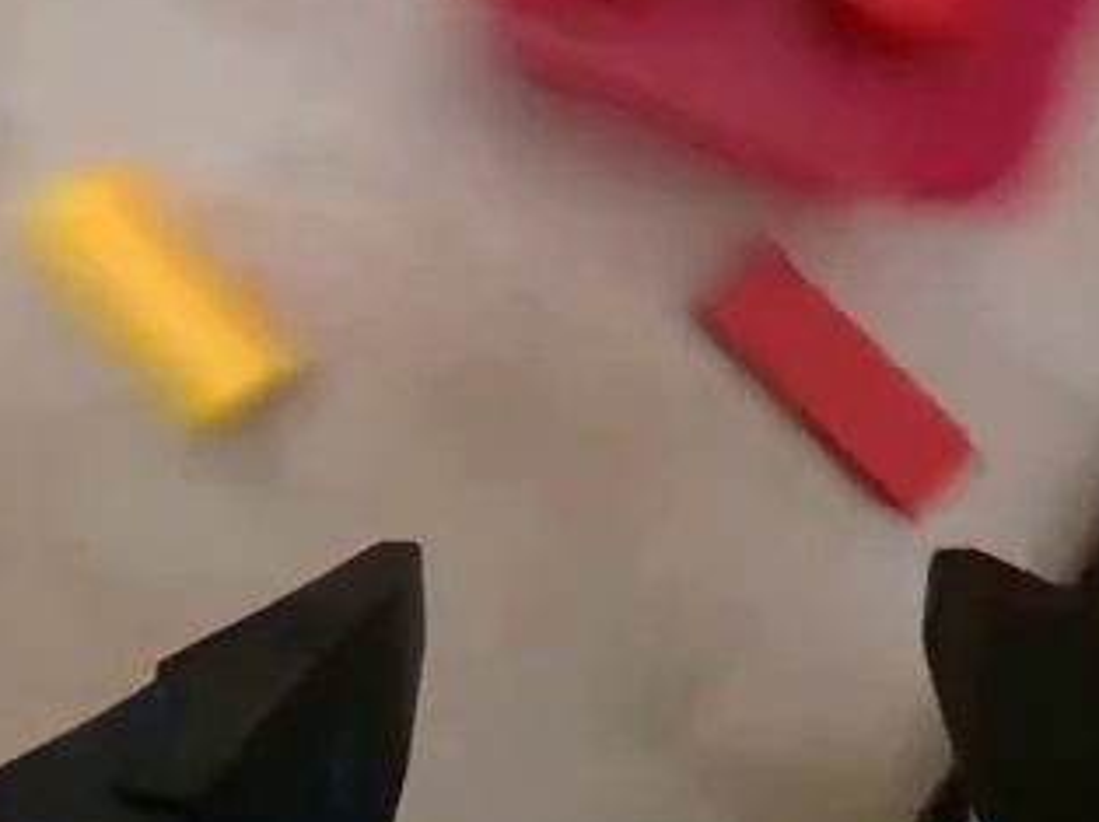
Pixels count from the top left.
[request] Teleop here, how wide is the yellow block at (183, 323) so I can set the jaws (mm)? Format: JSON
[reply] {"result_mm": 27}
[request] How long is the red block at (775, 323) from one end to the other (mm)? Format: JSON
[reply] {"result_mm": 75}
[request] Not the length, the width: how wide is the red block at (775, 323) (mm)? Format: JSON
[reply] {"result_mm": 26}
